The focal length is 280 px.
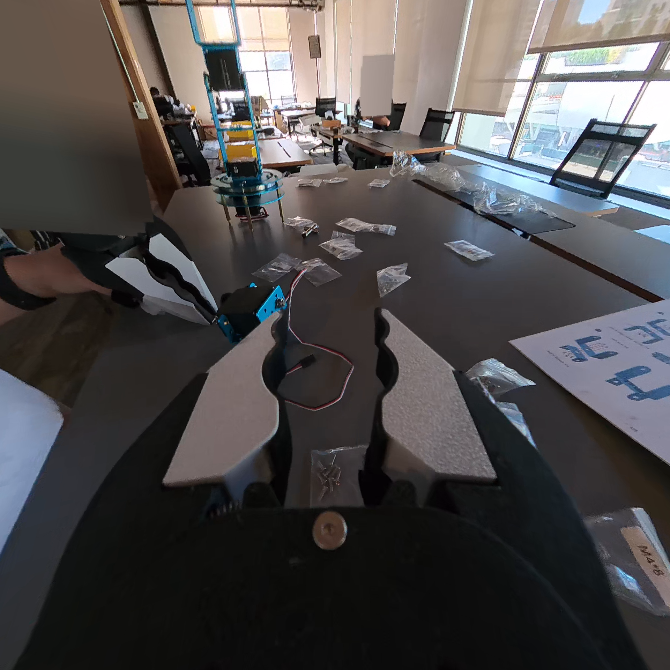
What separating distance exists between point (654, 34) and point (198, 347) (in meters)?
4.310

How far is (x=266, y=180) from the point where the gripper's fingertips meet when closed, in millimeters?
411

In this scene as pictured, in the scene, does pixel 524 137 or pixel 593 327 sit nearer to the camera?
pixel 593 327

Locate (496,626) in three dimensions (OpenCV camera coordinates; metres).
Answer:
(0.023, 0.041, 0.040)

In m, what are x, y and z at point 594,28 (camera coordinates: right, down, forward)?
(2.484, -2.936, 2.695)

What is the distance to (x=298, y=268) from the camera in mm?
388

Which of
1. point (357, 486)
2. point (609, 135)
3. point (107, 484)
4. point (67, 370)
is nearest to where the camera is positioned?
point (107, 484)

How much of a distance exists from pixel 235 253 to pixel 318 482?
1.197 feet

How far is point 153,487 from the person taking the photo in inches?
2.39

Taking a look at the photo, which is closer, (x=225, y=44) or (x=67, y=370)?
(x=225, y=44)

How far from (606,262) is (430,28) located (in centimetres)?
601.6

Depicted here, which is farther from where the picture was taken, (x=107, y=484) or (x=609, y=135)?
(x=609, y=135)

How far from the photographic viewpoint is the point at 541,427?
20.5cm

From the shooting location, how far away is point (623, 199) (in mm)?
2687

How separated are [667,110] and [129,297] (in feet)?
13.693

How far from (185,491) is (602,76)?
4569mm

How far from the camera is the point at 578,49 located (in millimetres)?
2818

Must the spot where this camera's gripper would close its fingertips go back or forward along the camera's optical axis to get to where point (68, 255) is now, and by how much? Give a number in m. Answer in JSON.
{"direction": "forward", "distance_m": 0.093}

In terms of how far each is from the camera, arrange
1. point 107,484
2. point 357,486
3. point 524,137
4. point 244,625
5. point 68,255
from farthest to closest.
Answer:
point 524,137 > point 68,255 > point 357,486 > point 107,484 > point 244,625

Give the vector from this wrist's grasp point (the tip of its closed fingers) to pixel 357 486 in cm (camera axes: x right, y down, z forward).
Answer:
(1.6, 10.9, 2.5)

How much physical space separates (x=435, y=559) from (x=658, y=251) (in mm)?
584

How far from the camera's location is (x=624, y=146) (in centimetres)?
187.2

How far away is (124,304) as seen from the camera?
299 millimetres

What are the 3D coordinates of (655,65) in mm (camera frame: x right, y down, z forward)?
(2737, -2305, 2400)

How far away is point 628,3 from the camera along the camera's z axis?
8.028ft

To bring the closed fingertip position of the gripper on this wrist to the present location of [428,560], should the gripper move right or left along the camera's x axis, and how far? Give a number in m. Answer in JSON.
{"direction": "right", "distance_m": 0.017}

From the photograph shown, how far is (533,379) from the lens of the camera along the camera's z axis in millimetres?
238
